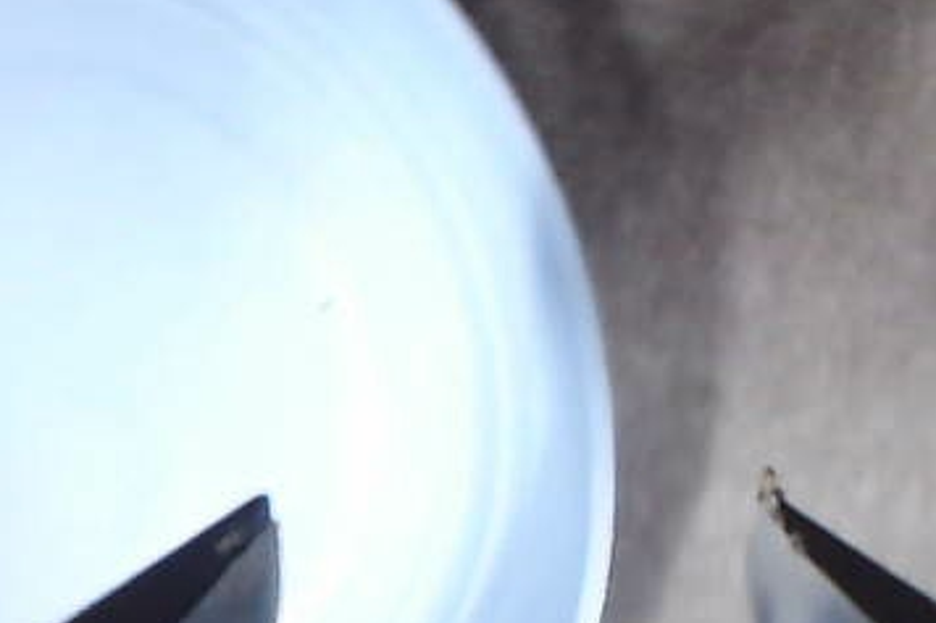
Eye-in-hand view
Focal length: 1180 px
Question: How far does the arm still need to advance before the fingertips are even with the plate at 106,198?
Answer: 0.075 metres

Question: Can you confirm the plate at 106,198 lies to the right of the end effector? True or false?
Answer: false

